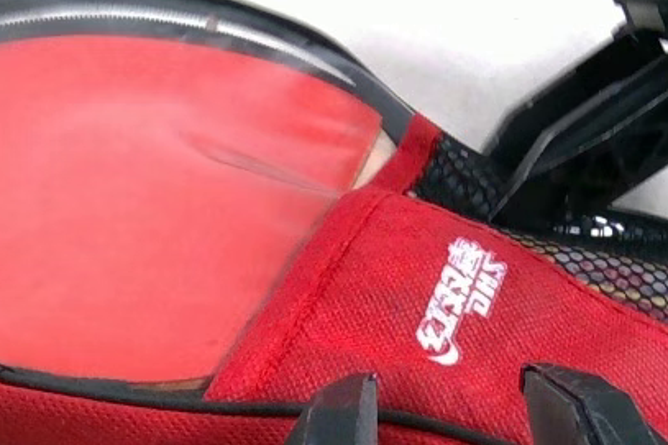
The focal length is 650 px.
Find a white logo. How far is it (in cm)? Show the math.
Pixel: (471, 276)
Edge pixels: (434, 294), (488, 314)
Span in pixels = √((488 - 434)² + (314 - 294)²) = 58 px
True span ≈ 1.4 cm
Distance from the camera = focal length × true span / span in pixels = 650 × 1.4 / 58 = 15.7 cm
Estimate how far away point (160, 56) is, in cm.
20.3
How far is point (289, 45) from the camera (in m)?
0.216
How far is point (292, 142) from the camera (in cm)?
19.7
